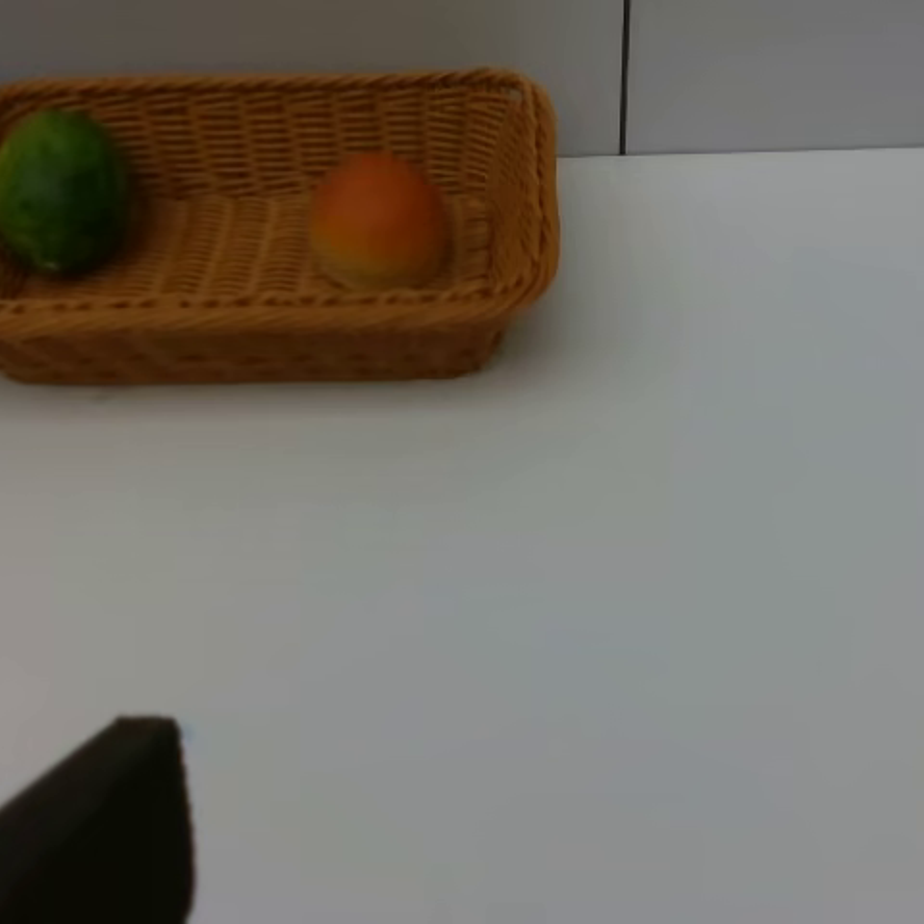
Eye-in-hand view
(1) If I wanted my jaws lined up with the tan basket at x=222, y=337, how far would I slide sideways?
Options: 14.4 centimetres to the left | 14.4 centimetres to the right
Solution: 14.4 centimetres to the left
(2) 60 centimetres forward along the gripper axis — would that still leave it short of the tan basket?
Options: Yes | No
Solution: No
